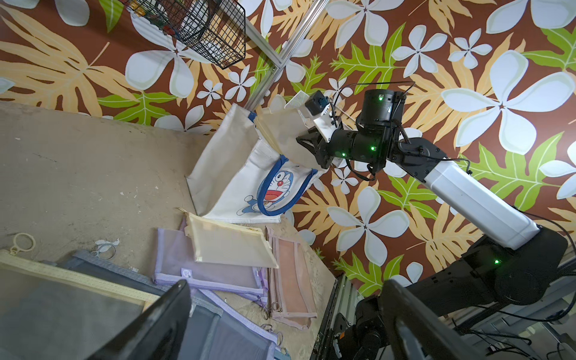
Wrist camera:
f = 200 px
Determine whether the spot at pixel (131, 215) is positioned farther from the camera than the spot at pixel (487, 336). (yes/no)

No.

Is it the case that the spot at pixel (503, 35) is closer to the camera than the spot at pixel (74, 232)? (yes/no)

No.

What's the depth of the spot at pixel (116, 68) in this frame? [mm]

Around 461 mm.

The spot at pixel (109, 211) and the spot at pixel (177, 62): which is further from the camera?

The spot at pixel (177, 62).

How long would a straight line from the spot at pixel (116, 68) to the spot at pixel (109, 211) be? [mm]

Around 320 mm.

